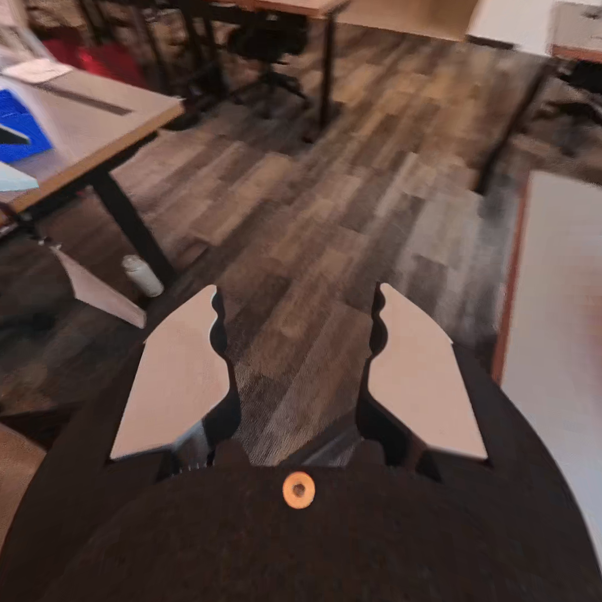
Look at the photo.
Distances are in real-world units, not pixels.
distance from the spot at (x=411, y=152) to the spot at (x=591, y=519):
2.30 m
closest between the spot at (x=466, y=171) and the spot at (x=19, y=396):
The spot at (x=19, y=396)
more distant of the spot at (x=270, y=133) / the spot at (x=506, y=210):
The spot at (x=270, y=133)
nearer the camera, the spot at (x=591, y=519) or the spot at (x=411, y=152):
The spot at (x=591, y=519)
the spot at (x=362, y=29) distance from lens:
3.59 m
